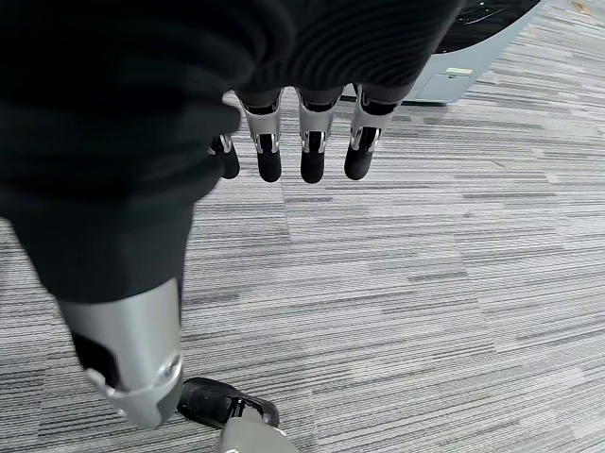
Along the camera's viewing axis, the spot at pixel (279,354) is 58.4 cm out.
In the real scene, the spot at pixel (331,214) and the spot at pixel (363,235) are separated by 9.3 cm, point to point.
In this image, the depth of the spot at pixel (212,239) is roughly 64.3 cm.
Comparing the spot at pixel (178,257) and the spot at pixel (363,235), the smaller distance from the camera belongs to the spot at pixel (178,257).
